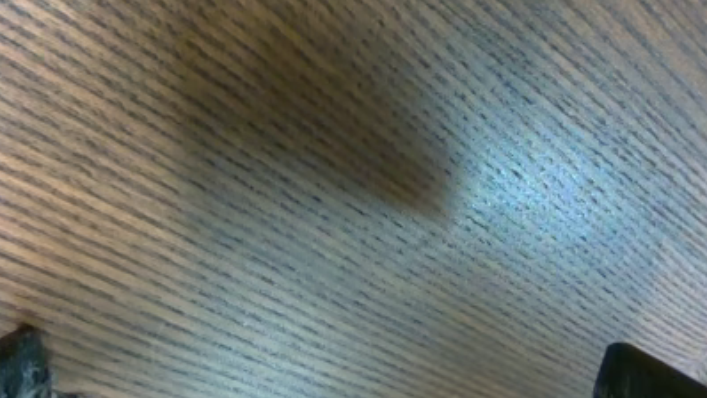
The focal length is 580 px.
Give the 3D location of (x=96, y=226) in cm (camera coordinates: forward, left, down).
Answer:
(8.8, 4.0, 0.4)

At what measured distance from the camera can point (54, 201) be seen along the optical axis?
3.29 inches

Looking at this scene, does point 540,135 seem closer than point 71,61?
No

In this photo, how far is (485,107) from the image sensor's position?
98mm

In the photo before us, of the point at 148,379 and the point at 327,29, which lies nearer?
the point at 327,29

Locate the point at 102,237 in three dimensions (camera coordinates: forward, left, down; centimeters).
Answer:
(8.9, 3.9, 0.6)

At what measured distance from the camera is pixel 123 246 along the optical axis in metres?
0.091

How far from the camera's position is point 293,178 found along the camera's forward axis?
9.4 centimetres

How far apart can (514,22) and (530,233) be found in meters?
0.045

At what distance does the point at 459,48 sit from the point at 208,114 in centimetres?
4.0

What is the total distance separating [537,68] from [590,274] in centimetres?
5.6

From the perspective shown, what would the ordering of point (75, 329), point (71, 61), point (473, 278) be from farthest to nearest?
point (473, 278), point (75, 329), point (71, 61)

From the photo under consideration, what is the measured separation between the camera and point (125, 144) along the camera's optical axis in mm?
82

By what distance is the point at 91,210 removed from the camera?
8.6 centimetres

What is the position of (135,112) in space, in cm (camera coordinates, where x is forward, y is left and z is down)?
(8.0, 3.1, -1.2)

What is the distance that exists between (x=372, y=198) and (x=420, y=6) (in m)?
0.034

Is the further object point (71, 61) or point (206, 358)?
point (206, 358)

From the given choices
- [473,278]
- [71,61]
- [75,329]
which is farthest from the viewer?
[473,278]

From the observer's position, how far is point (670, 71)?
0.107 meters

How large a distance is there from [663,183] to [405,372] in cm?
6.8

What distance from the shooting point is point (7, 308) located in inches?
3.57

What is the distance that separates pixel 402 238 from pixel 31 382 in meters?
0.066

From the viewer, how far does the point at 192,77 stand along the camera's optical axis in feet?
0.262
